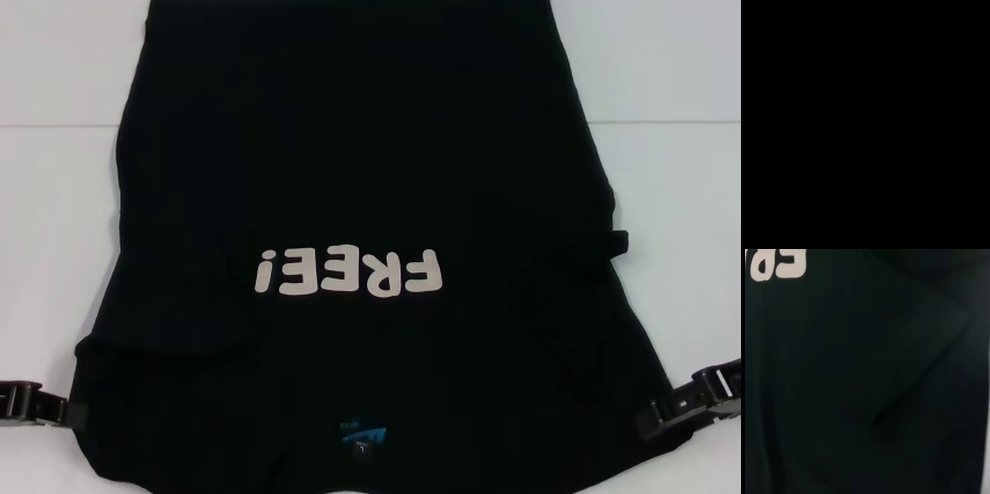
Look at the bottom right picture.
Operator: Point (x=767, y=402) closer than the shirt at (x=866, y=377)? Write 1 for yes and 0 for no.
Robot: 0
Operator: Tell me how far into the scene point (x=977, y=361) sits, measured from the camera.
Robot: around 20.3 cm
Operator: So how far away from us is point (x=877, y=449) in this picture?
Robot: around 22.6 cm
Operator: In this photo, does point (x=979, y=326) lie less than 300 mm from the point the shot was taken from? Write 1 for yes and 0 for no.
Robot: 1
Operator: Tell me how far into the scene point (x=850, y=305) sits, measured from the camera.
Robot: around 24.9 cm
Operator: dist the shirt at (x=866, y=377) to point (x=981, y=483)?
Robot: around 10.4 cm
